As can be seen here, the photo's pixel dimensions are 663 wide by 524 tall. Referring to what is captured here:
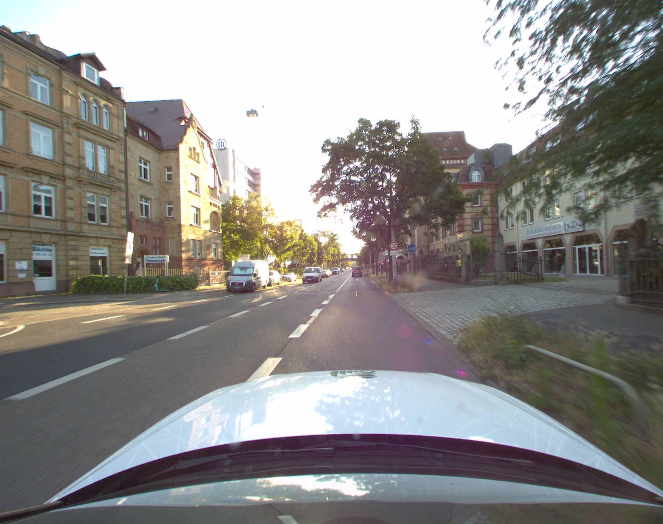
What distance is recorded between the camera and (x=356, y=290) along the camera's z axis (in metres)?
18.9

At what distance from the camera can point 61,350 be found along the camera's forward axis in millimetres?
6190

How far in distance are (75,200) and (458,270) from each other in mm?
27433

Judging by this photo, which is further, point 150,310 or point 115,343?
point 150,310

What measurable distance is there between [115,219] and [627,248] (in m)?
30.7

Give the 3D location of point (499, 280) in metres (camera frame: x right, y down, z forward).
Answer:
(9.12, 0.99, 14.49)

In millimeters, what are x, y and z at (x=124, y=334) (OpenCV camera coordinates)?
(-5269, 1849, 7502)

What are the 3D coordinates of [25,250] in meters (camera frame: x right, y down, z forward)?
(-19.06, -0.72, 18.79)

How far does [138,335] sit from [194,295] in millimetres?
13719

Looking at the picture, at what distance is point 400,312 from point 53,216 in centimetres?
2449

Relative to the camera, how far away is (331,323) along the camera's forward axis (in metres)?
7.52

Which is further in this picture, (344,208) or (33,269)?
(344,208)

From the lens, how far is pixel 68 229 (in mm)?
20828

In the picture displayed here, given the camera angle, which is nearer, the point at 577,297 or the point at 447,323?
the point at 447,323

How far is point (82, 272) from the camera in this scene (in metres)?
21.4

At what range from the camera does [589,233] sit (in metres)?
19.7

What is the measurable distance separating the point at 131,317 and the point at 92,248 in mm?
16099

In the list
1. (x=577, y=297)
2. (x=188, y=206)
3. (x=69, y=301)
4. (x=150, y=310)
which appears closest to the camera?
(x=577, y=297)

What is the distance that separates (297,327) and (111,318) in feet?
26.6

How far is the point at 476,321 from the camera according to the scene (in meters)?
5.08

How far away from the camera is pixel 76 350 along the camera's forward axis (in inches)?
238

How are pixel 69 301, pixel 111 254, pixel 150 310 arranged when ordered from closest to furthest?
pixel 150 310 < pixel 69 301 < pixel 111 254

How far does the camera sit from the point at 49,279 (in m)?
20.0
